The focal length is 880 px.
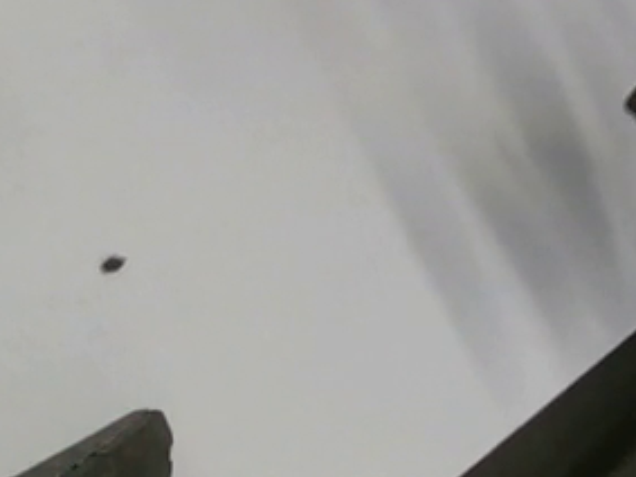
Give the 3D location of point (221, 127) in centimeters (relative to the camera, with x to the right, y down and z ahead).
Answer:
(-3.1, -3.6, 30.1)

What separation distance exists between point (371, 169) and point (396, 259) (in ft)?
0.120

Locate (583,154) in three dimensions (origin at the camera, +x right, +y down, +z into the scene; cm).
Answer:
(13.8, -4.4, 45.0)

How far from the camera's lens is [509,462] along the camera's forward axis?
1.061 ft

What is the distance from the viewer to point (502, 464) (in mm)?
320

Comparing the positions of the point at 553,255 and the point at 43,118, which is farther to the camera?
the point at 553,255

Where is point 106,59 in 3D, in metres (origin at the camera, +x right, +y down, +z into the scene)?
(-0.063, -0.054, 0.284)

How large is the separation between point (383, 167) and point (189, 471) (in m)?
0.150

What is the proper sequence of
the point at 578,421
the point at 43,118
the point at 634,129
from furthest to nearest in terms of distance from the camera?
the point at 634,129, the point at 578,421, the point at 43,118

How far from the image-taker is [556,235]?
0.405m

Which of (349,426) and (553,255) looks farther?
(553,255)

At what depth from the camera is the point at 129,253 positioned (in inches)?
10.22

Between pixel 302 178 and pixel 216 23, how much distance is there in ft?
0.200

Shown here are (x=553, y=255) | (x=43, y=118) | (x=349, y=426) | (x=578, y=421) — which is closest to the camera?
(x=43, y=118)

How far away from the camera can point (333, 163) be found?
12.93 inches

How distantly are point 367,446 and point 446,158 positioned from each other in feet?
0.462

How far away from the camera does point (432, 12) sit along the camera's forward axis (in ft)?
1.350

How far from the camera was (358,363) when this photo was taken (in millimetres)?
296

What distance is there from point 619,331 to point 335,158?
17.4 cm

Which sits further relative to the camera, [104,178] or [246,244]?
[246,244]

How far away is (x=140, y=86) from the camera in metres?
0.287

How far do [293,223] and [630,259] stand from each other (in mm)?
218

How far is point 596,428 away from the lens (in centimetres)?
36.8
